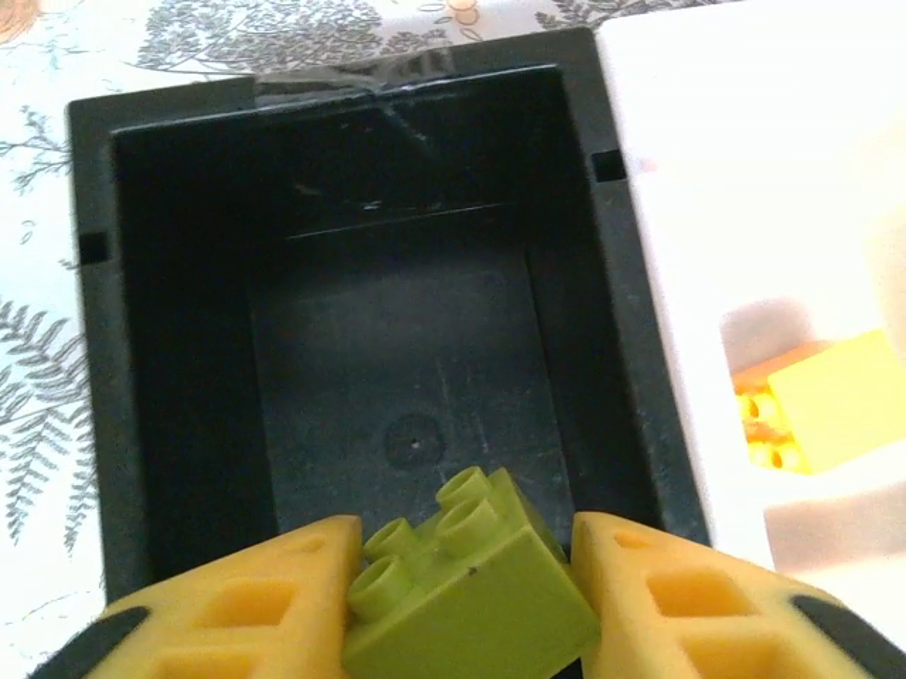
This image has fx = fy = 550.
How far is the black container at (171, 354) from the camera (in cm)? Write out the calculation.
Physical size ≈ 11.8 cm
Edge pixels: (86, 338), (649, 285)
Size in the image = √((649 − 86)² + (338 − 285)²) = 565 px
Depth = focal length × physical size ÷ size in the image = 550 × 11.8 ÷ 565 = 11.5 cm
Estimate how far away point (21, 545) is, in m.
0.182
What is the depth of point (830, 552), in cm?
18.4
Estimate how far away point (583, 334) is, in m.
0.146
